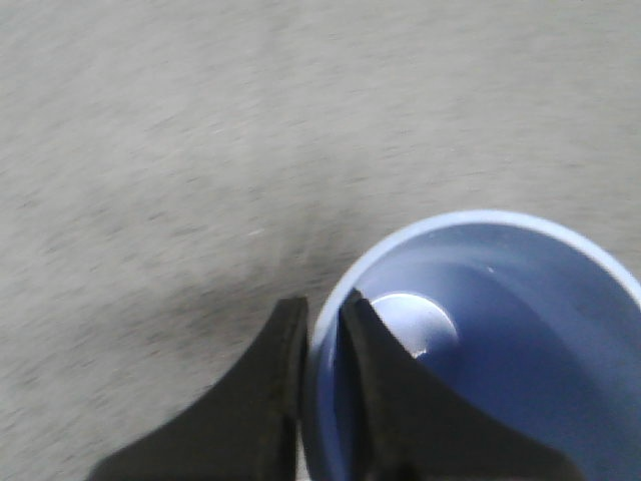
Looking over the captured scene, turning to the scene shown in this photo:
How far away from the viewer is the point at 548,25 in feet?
1.126

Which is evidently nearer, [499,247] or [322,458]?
[322,458]

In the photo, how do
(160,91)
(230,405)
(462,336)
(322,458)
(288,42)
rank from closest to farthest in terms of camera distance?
(230,405) < (322,458) < (462,336) < (160,91) < (288,42)

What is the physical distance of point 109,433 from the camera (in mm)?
235

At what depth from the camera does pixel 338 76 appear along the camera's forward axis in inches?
12.23

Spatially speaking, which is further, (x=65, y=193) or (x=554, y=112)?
(x=554, y=112)

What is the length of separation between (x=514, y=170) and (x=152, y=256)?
0.220 m

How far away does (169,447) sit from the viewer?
0.062m

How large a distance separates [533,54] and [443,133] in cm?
9.2

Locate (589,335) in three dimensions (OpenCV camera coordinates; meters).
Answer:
(0.073, 0.032, 0.136)

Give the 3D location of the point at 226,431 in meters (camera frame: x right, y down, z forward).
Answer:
(-0.013, 0.028, 0.066)

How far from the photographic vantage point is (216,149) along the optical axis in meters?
0.285

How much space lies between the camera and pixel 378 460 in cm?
6.4

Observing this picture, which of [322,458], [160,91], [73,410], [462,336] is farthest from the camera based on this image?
[160,91]

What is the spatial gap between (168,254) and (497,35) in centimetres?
25.7

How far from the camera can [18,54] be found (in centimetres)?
28.7

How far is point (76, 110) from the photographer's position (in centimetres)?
28.1

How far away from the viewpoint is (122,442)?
0.235 m

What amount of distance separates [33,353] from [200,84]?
17.0cm

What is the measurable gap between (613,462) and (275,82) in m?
0.252

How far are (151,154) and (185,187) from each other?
0.091 ft

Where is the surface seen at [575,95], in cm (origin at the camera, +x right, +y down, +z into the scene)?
(16.8, -8.1, 32.8)

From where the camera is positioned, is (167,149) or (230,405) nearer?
(230,405)
